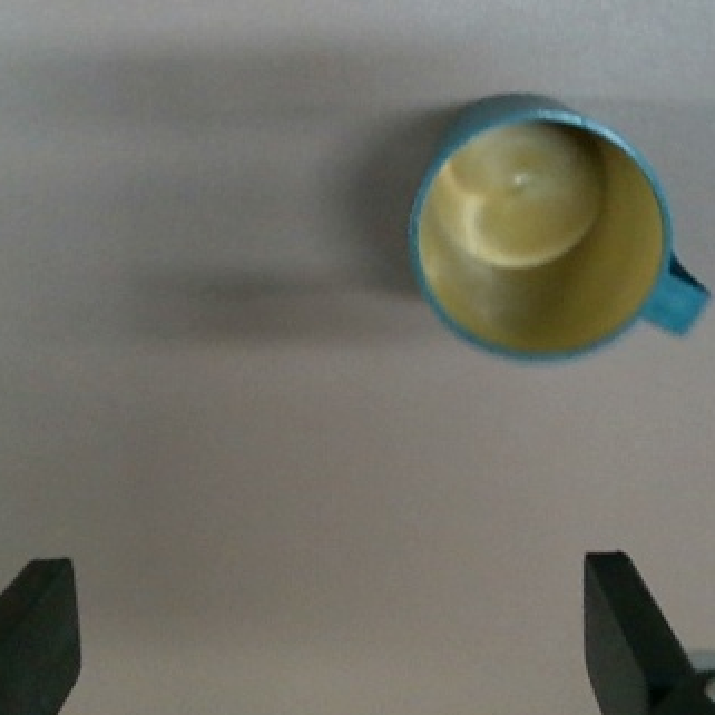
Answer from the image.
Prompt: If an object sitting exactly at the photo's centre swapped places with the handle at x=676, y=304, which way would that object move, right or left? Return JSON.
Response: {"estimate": "right"}

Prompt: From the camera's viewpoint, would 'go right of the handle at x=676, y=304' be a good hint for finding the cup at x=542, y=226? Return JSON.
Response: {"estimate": "no"}

